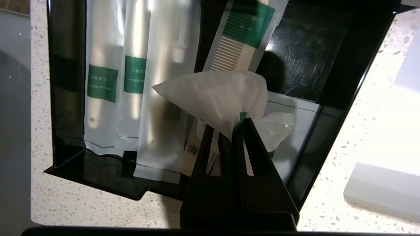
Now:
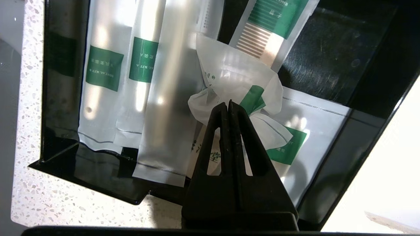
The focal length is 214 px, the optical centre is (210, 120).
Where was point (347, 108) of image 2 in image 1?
[318, 105]
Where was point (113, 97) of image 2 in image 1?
[112, 108]
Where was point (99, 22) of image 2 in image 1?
[95, 44]
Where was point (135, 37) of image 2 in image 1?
[126, 56]
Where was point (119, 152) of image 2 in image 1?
[121, 156]
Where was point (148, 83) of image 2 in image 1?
[140, 94]
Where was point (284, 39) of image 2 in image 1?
[255, 48]
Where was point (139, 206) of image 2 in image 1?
[142, 203]
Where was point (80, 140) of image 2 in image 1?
[86, 146]
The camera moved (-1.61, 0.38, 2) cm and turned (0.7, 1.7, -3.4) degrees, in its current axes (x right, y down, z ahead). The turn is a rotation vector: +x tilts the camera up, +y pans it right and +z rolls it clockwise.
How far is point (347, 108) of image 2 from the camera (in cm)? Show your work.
In image 1: (318, 105)
Lens distortion: small
Corrected for the turn = (318, 105) rotated by (-0.7, -1.7, 3.4) degrees = (311, 114)
Shift in x = 311 - 347 = -36 px
Pixels from centre = 311 - 210 = 101 px
Depth = (focal length * move right - pixels from centre * move ahead) / shift = (214 * (-1.61) - 101 * 2) / (-36) = (-344.54 - 202) / (-36) = -546.54 / (-36) = 15.2 cm
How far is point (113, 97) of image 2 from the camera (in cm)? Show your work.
In image 1: (112, 108)
Lens distortion: small
Corrected for the turn = (112, 108) rotated by (-0.7, -1.7, 3.4) degrees = (105, 104)
Shift in x = 105 - 113 = -8 px, too small to triangulate
Depth by eye: about 16.3 cm
